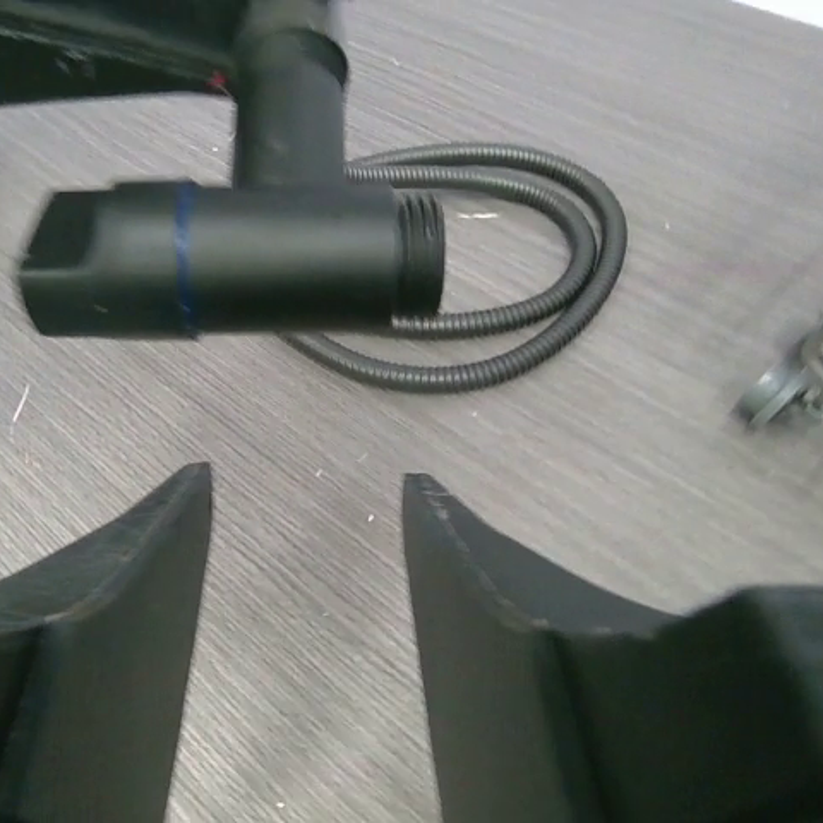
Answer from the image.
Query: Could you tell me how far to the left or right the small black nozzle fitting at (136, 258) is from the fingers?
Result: left by 2.3 cm
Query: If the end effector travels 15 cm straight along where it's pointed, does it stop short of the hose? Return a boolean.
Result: true
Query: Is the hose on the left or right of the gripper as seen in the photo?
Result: right
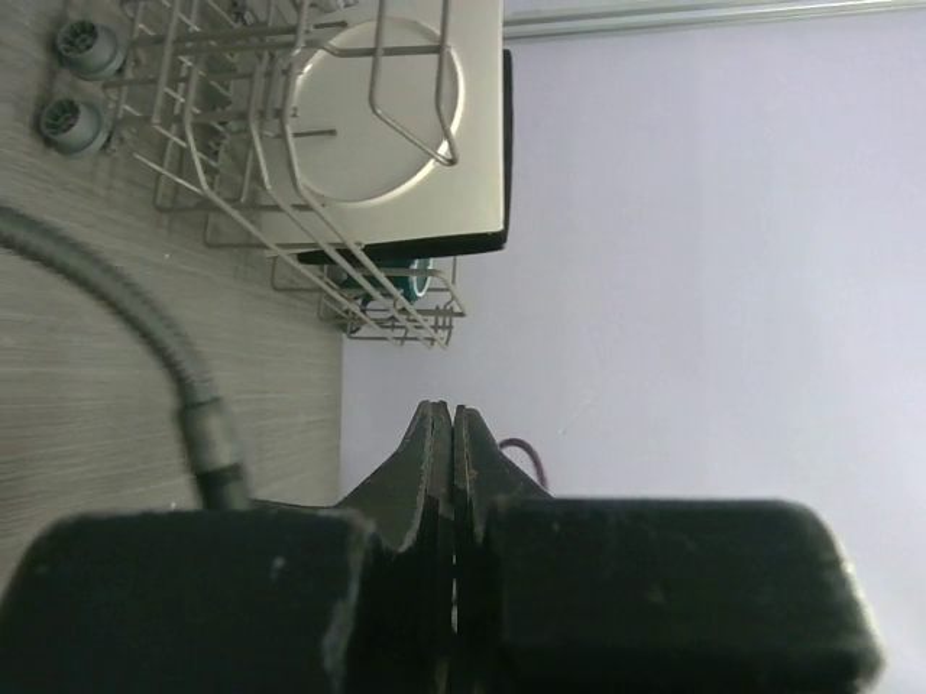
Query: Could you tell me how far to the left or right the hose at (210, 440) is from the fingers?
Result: left by 9.2 cm
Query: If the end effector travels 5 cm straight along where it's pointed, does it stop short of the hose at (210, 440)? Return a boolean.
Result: false
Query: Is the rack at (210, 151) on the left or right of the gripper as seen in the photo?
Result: left
